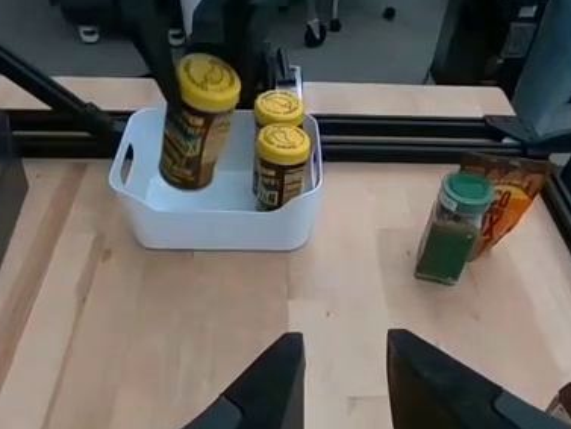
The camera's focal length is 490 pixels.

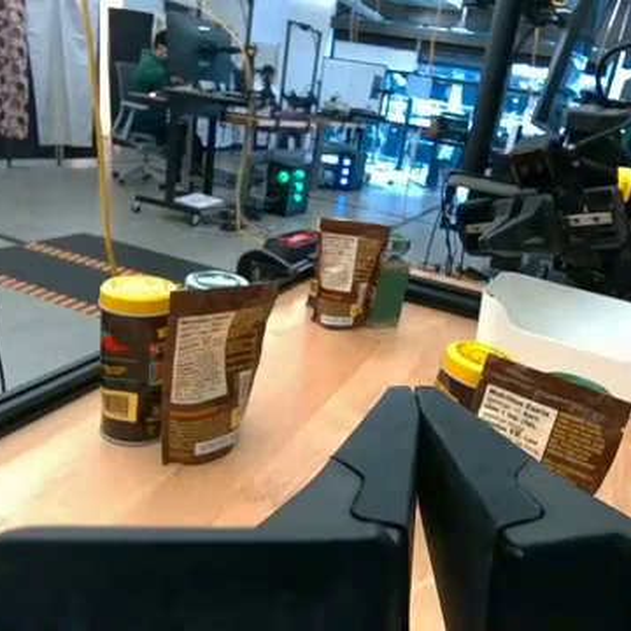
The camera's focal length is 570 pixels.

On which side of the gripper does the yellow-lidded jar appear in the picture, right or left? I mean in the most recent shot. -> right
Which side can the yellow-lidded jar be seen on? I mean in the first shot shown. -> left
